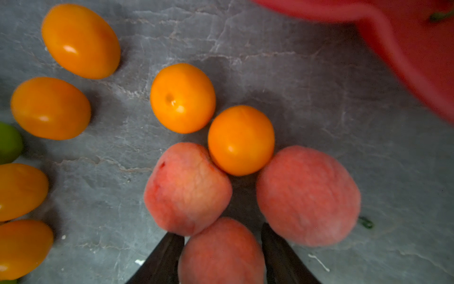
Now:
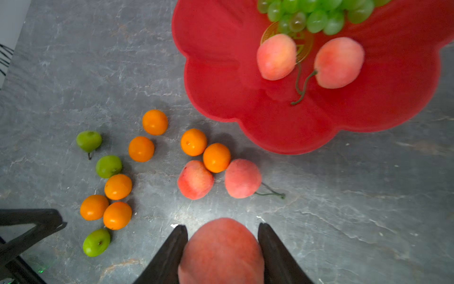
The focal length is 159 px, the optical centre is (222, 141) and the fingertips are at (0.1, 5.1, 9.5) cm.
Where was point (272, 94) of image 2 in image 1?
out of view
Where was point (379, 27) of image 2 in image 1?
out of view
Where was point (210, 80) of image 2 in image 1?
out of view
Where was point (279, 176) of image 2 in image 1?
[366, 181]
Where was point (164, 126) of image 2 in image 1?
[109, 57]
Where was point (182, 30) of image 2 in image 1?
out of view
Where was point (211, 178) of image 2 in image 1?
[226, 187]
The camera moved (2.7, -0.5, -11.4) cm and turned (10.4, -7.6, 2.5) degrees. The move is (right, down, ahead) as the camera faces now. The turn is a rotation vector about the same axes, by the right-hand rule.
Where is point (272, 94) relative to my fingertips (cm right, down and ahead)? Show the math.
In image 1: out of view, so can't triangulate
Depth: about 19.5 cm
Right of the camera: about 6.2 cm
Down from the camera: about -5.4 cm
From the fingertips = (right, down, depth) - fingertips = (6.2, -5.4, 19.5) - (0.1, 5.1, 9.5) = (6.1, -10.5, 10.0) cm
If I closed now, would that point be between the fingertips? no
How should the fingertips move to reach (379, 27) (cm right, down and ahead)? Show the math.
In image 1: out of view, so can't triangulate
Depth: about 15.8 cm
Right of the camera: about 15.7 cm
Down from the camera: about -10.6 cm
From the fingertips = (right, down, depth) - fingertips = (15.7, -10.6, 15.8) - (0.1, 5.1, 9.5) = (15.6, -15.7, 6.3) cm
If I closed now, would that point be between the fingertips? no
